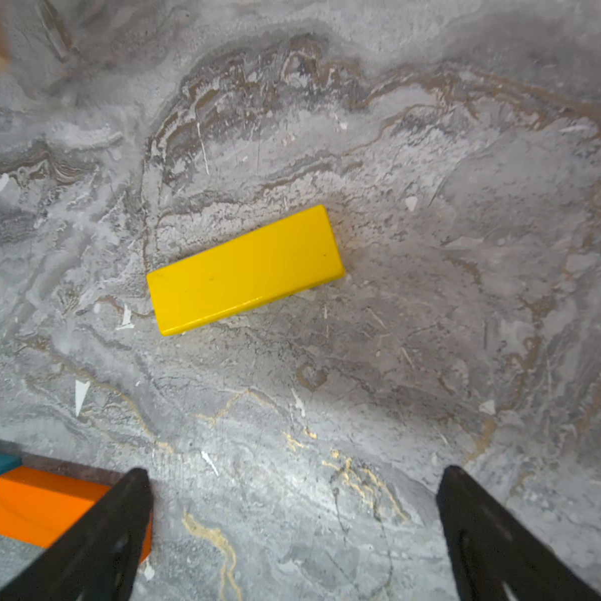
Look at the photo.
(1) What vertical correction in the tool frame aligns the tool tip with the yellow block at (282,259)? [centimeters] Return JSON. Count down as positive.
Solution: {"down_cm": -3.5}
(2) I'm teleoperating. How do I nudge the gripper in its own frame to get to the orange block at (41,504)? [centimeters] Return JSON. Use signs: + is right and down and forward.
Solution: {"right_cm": -13.5, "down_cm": 8.2, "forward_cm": 4.8}
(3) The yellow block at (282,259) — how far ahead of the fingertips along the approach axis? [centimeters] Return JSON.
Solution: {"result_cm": 7.6}
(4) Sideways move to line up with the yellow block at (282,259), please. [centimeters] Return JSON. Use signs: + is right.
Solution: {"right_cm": -0.8}
